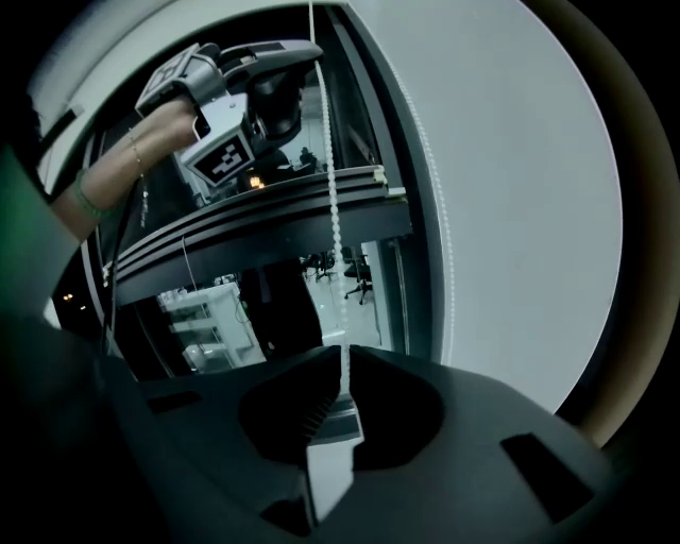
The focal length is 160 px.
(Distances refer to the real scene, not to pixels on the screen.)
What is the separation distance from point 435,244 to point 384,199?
0.120 metres

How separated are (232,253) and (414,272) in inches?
14.14

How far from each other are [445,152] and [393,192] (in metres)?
0.105

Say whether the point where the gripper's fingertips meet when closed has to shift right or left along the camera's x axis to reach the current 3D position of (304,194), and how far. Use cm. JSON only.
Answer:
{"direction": "left", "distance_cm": 5.3}

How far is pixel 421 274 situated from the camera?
11.85 inches

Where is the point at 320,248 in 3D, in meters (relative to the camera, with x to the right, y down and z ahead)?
(-0.036, -0.037, 0.275)

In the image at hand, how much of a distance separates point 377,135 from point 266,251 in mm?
283

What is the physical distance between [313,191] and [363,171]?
9.3 centimetres

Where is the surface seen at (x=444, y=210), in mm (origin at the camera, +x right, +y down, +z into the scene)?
(161, -91, 217)

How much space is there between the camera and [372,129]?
23.2cm

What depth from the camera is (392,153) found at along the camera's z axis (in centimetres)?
24.0

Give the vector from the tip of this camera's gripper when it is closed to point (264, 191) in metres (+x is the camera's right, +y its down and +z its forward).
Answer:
(-0.122, -0.183, 0.133)

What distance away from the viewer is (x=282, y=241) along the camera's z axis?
26.3cm

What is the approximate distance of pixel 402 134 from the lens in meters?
0.216

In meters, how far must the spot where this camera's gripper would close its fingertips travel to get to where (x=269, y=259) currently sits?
0.210

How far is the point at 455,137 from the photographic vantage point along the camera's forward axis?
153mm

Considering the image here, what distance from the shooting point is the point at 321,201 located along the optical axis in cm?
24.7

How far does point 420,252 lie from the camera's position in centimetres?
28.5

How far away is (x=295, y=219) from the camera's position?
259 millimetres

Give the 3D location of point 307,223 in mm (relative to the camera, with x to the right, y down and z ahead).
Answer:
(-57, -77, 263)

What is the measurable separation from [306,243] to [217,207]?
17.8 centimetres
